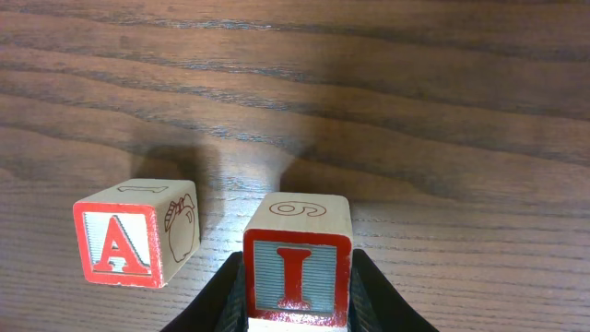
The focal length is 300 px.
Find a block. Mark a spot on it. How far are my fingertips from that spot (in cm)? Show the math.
Where the fingertips would meet: at (291, 274), depth ≈ 9.5 cm
Block: at (135, 219), depth ≈ 9.6 cm
Ahead = object depth - fingertip depth = 9.6 - 9.5 = 0.1 cm
Right of the fingertips ≈ -5.0 cm
Down from the fingertips ≈ -1.7 cm
Distance = √(ahead² + right² + down²) = √(0.1² + (-5.0)² + (-1.7)²) = 5.3 cm
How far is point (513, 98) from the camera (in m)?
0.102
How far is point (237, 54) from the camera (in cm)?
11.1
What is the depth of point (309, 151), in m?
0.115
